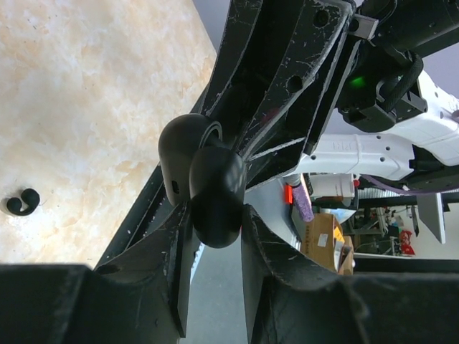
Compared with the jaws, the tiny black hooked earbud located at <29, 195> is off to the left.
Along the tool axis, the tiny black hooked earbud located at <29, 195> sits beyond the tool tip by 8.5 centimeters.
